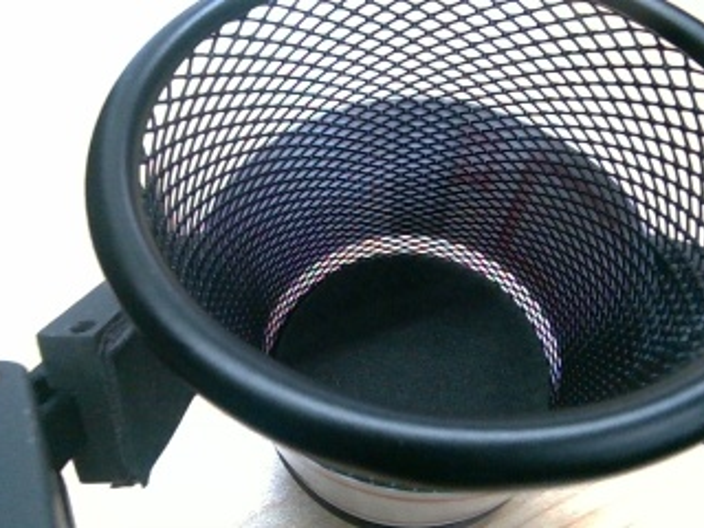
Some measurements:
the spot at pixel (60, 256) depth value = 8 in
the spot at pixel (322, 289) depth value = 6 in
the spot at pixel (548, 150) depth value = 5 in
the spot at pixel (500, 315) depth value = 6 in
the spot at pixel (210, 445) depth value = 6 in
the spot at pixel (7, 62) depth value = 11 in
